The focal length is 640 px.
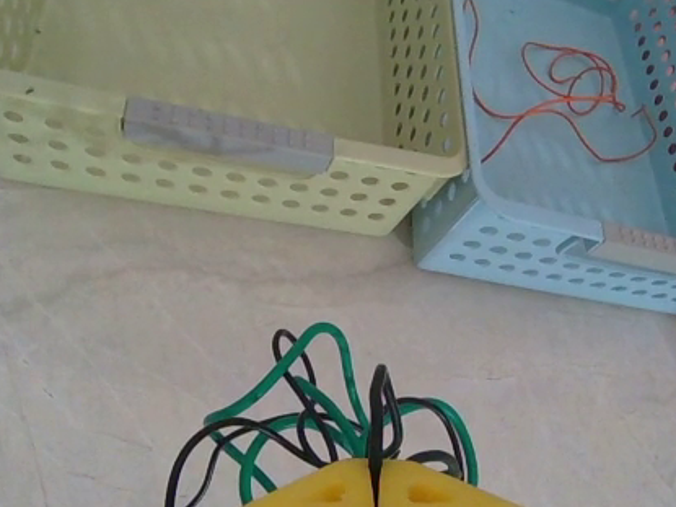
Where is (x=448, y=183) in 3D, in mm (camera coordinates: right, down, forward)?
(52, -33, 299)

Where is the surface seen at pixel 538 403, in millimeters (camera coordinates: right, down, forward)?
(105, 78, 328)

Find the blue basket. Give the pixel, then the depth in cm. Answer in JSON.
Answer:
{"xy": [658, 250], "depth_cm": 28.6}

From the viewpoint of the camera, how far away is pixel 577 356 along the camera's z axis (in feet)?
1.15

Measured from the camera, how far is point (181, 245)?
30.7 cm

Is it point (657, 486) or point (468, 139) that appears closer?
point (468, 139)

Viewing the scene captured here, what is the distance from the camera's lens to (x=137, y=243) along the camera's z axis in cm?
30.1

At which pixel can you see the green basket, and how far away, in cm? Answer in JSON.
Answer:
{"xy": [227, 137], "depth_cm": 24.2}

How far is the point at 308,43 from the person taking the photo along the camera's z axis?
38.9 centimetres

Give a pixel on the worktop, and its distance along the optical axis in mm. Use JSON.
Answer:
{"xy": [7, 382], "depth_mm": 258}

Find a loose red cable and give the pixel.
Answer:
(570, 106)

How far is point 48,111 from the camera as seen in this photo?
237 millimetres

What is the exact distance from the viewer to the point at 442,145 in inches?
11.74

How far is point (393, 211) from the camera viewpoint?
31.6 cm

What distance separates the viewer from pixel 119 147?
10.46 inches

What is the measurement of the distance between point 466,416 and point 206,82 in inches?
8.80

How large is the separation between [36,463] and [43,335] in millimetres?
52

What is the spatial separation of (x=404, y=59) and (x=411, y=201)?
4.04 inches

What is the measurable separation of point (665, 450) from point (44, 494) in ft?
1.00

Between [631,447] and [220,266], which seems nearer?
[220,266]

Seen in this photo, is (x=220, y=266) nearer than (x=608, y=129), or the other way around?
(x=220, y=266)
